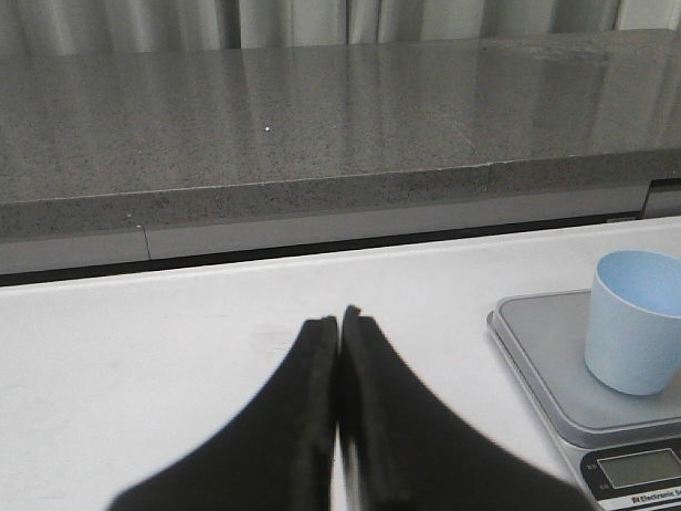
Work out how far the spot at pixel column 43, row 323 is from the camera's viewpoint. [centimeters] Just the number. 52.2
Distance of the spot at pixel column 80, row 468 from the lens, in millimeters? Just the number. 393
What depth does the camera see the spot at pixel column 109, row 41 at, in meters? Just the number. 1.053
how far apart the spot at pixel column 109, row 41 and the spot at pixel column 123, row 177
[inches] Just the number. 24.9
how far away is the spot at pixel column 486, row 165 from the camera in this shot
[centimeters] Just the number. 59.6
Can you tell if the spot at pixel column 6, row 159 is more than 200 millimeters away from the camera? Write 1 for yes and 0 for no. 1
